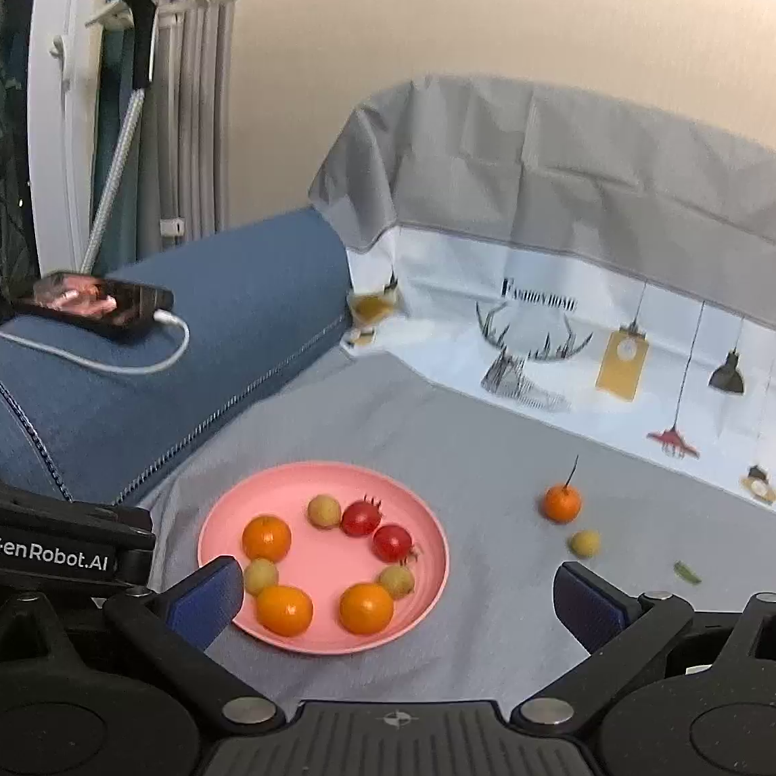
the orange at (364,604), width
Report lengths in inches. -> about 1.5in
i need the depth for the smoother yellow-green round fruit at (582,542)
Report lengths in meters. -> about 0.449m
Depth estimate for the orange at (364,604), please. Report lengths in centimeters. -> about 34.7cm
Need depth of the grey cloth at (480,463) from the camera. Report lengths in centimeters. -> about 54.9cm
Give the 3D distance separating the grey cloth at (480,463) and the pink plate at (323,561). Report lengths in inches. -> about 8.7in
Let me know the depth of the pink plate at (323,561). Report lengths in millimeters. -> about 409mm
